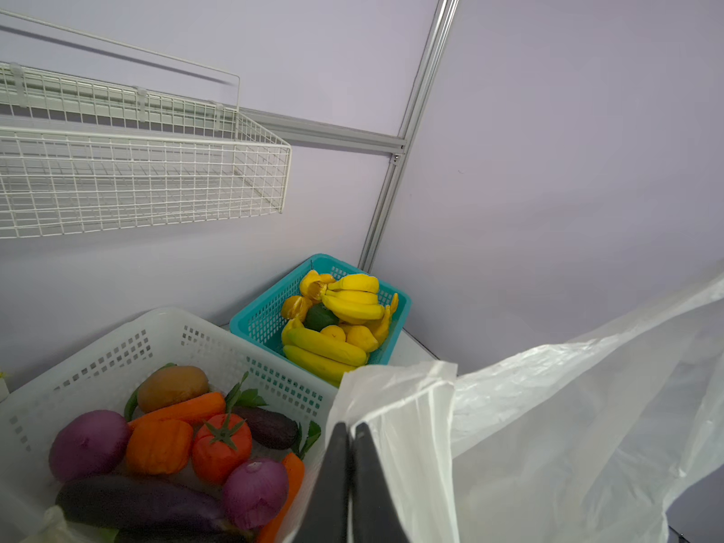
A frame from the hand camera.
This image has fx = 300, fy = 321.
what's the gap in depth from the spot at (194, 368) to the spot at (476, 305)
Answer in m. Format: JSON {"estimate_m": 0.256}
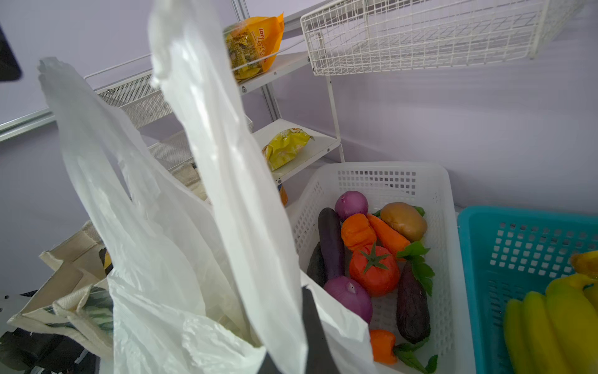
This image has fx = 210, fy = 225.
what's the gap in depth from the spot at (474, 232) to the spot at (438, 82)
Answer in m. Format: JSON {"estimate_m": 0.059}
